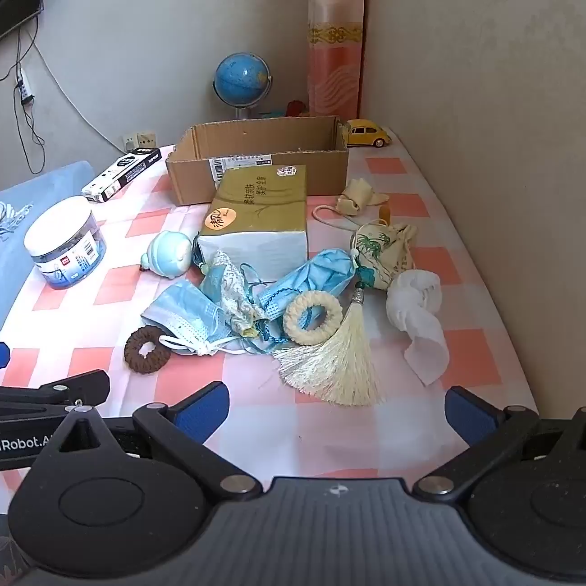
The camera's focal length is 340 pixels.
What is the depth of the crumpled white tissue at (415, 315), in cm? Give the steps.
Physical size ≈ 9.4 cm
Opposite edges: (410, 269), (423, 384)
Apparent size = √((423 − 410)² + (384 − 269)²) = 116 px
Depth = focal length × physical size / apparent size = 340 × 9.4 / 116 = 27.6 cm
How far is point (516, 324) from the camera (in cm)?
28.0
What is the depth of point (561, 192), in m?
0.204
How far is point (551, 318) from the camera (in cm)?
23.0
